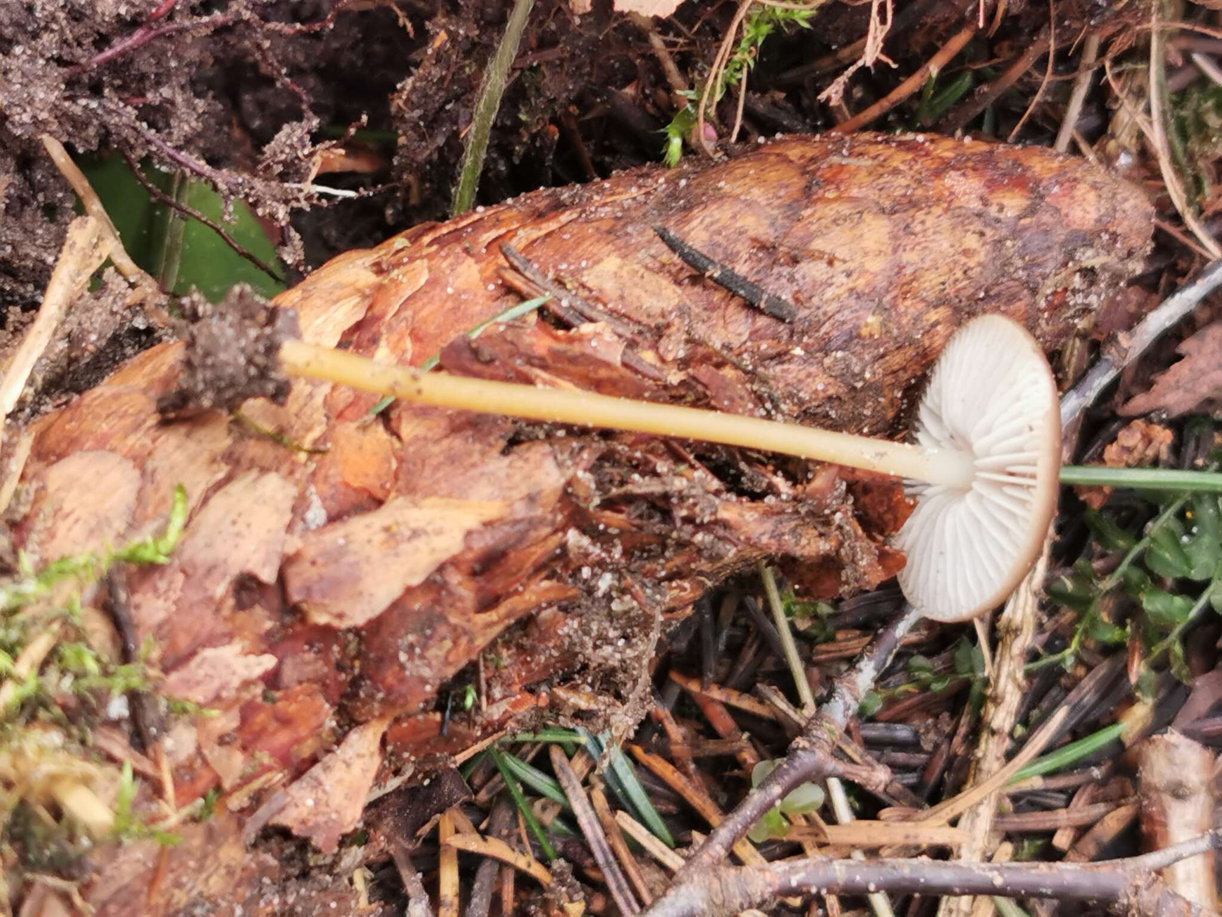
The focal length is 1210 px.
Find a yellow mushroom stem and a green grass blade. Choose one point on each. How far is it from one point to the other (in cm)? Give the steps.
Yellow mushroom stem: pixel (627, 414), depth ≈ 7.7 cm
Green grass blade: pixel (627, 786), depth ≈ 10.1 cm
Difference in the image plane ≈ 3.0 cm
Depth difference = 10.1 - 7.7 = 2.4 cm
Straight-line distance = √(difference in the image plane² + depth difference²) = √(3.0² + 2.4²) = 3.8 cm
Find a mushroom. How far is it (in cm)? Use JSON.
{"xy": [946, 462], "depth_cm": 8.6}
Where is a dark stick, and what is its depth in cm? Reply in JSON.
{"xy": [802, 752], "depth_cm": 9.3}
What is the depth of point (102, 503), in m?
0.07
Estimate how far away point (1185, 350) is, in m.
0.10
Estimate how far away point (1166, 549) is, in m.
0.10
